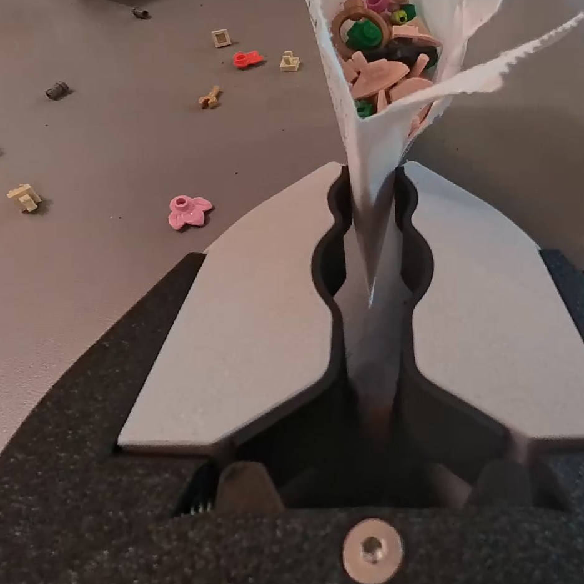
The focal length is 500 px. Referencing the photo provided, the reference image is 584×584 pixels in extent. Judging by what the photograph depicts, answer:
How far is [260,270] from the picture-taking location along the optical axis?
0.094 metres

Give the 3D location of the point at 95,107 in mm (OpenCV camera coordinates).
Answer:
(-92, -92, 249)

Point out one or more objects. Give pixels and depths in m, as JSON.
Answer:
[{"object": "bag", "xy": [391, 19], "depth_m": 0.144}]

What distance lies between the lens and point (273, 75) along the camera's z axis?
23.7 cm

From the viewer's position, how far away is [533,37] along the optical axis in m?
0.213

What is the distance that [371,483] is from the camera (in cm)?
12.6

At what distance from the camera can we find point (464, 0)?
0.110 metres

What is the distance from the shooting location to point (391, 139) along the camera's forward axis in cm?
10.4

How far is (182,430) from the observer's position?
0.073 meters

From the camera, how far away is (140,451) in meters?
0.072

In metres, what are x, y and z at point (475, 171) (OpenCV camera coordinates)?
(0.068, -0.045, 0.171)
